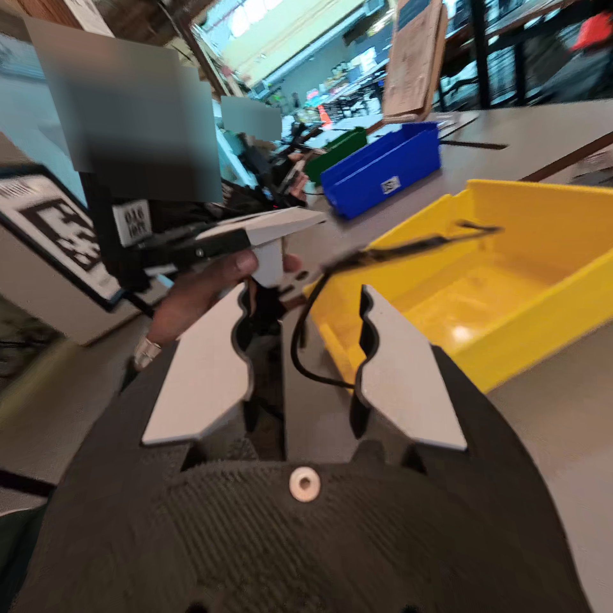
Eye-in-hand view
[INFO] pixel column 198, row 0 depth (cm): 413
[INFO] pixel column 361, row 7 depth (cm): 478
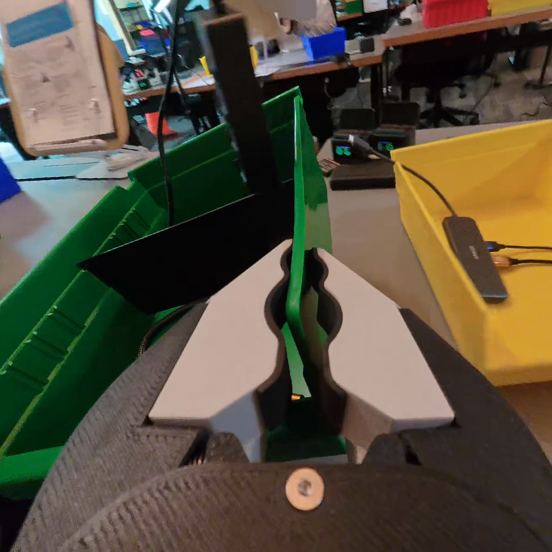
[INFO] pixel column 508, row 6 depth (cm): 126
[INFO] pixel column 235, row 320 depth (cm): 9
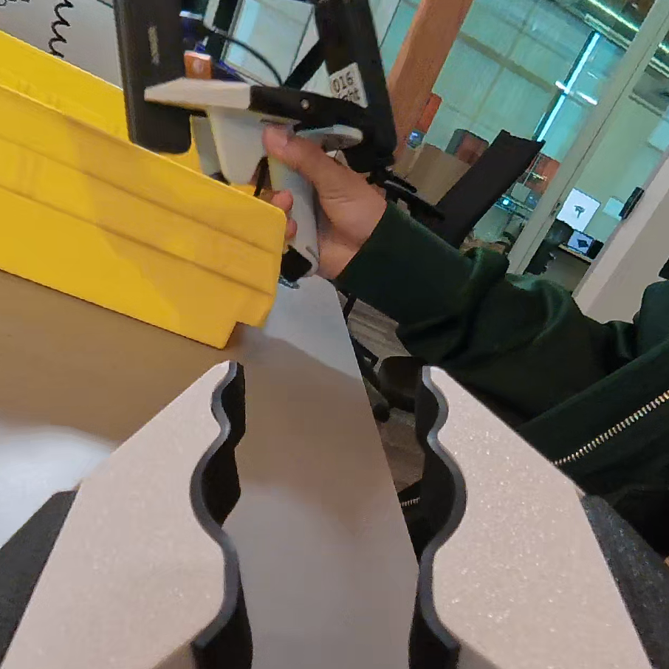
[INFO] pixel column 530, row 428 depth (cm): 39
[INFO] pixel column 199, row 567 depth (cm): 8
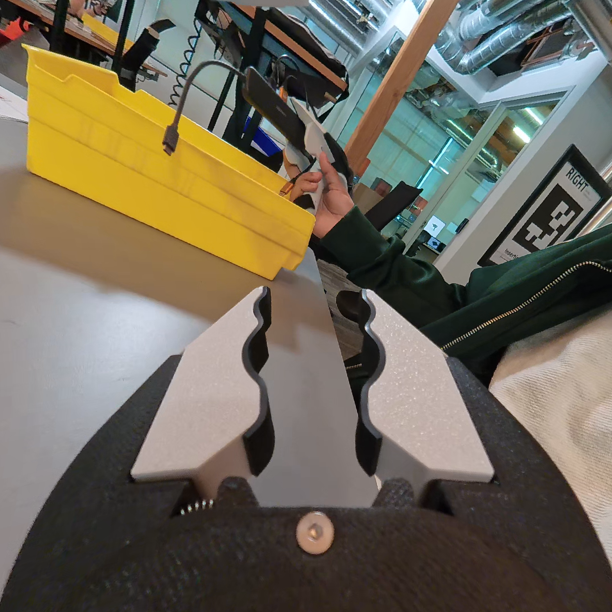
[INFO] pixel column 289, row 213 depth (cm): 36
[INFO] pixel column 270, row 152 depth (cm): 270
